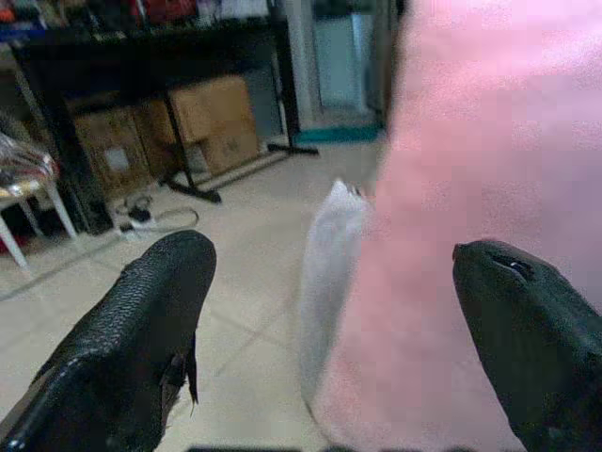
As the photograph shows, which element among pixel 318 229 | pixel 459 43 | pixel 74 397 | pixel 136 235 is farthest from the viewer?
pixel 136 235

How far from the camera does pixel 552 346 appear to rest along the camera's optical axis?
0.067 metres

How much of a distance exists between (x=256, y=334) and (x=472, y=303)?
2.859ft

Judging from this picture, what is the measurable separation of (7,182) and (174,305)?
1500mm

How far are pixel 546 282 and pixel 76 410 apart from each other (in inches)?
3.30

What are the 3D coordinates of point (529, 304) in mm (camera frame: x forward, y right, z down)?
(72, 42, 15)

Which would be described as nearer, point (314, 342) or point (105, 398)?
point (105, 398)

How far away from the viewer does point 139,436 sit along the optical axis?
0.066m

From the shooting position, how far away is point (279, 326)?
0.929 meters

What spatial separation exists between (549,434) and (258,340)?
88.0cm

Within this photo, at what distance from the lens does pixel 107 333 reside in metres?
0.060

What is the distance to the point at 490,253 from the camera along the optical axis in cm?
8.8

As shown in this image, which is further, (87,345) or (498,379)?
(498,379)

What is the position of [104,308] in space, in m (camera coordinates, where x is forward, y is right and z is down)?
(0.064, -0.034, 0.014)

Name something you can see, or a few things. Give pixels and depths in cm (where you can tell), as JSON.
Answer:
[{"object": "pink pillow", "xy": [489, 188]}, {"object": "grey pillow", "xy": [329, 273], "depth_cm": 55.6}]

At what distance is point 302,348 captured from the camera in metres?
0.664

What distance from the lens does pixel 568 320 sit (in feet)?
0.215

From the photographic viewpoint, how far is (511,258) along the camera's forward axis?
0.082 metres
